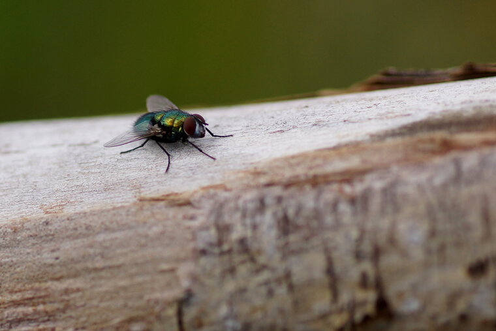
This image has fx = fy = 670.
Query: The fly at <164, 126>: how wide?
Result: 0.3 inches.
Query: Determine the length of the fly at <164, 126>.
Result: 0.6 inches.
